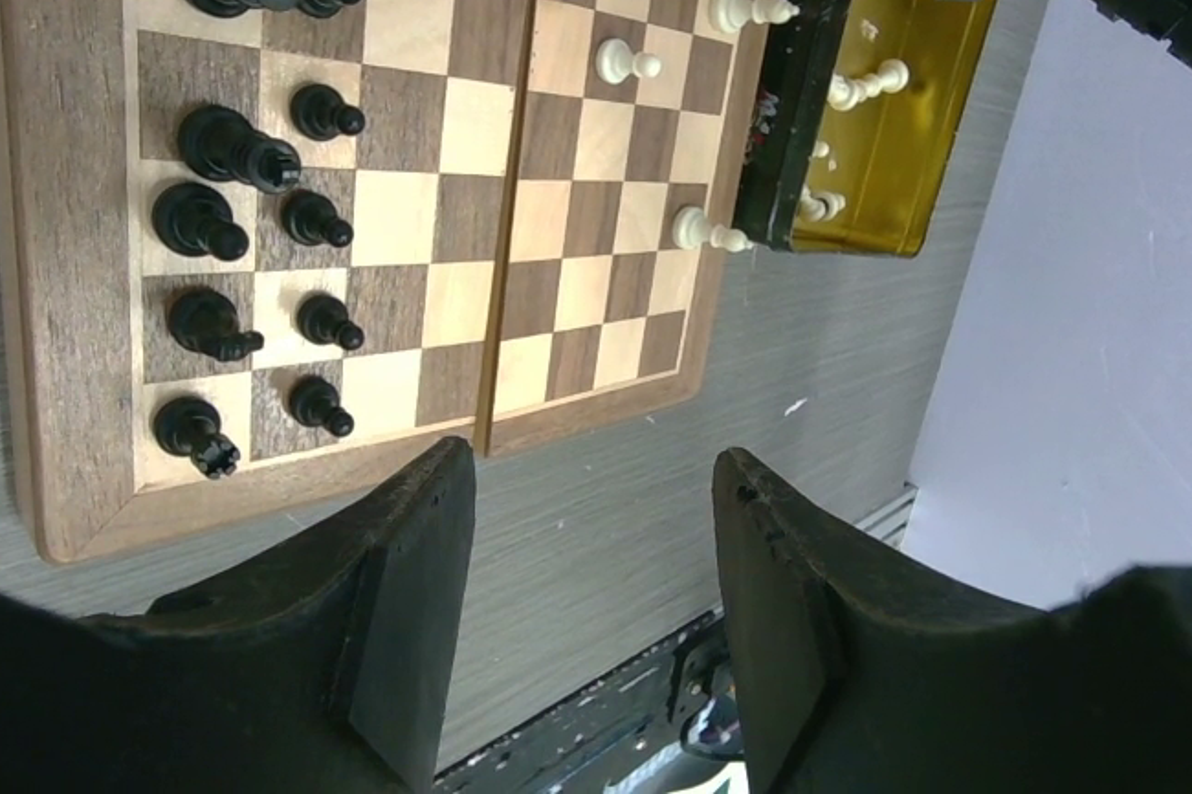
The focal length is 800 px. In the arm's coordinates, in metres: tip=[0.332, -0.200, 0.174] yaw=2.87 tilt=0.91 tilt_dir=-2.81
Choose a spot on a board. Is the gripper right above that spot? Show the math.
Board: at (109, 55)
Where the gripper would land: (267, 296)
Error right in the picture ≈ -0.028 m
Error up in the picture ≈ 0.068 m
Picture right, in the arm's axes = (cos(yaw), sin(yaw)) = (cos(2.87), sin(2.87)) = (-0.963, 0.268)
Picture up, in the arm's axes = (-sin(yaw), cos(yaw)) = (-0.268, -0.963)
Move = error right * picture right + error up * picture up = -0.028 * (-0.963, 0.268) + 0.068 * (-0.268, -0.963) = (0.009, -0.073) m
New position = tip + move = (0.332, -0.200) + (0.009, -0.073) = (0.341, -0.273) m
Distance to move = sqrt(0.009^2 + (-0.073)^2) = 0.074 m
Lined up (within 0.02 m)? 0.074 >= 0.02, so no
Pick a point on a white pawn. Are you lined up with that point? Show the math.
White pawn: at (736, 10)
Where the gripper would land: (267, 296)
Error right in the picture ≈ 0.203 m
Error up in the picture ≈ 0.078 m
Picture right, in the arm's axes = (cos(yaw), sin(yaw)) = (cos(2.87), sin(2.87)) = (-0.963, 0.268)
Picture up, in the arm's axes = (-sin(yaw), cos(yaw)) = (-0.268, -0.963)
Move = error right * picture right + error up * picture up = 0.203 * (-0.963, 0.268) + 0.078 * (-0.268, -0.963) = (-0.216, -0.021) m
New position = tip + move = (0.332, -0.200) + (-0.216, -0.021) = (0.116, -0.221) m
Distance to move = sqrt((-0.216)^2 + (-0.021)^2) = 0.217 m
Lined up (within 0.02 m)? 0.217 >= 0.02, so no
